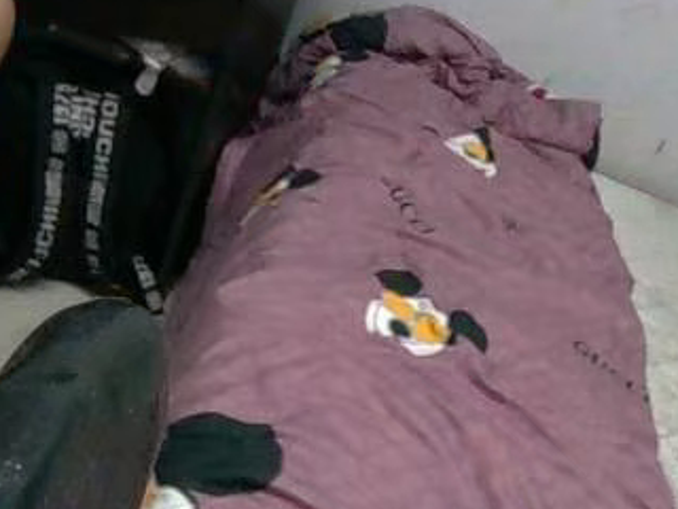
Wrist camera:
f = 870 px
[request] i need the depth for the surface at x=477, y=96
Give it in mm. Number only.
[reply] 1339
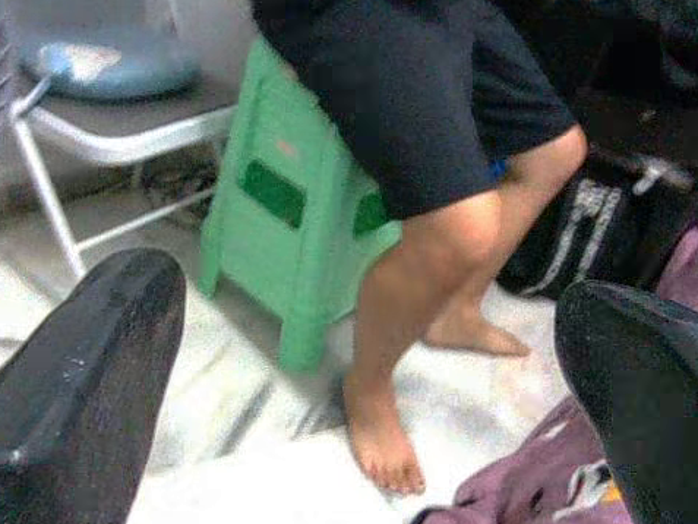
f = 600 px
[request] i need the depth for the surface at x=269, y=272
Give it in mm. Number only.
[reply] 1049
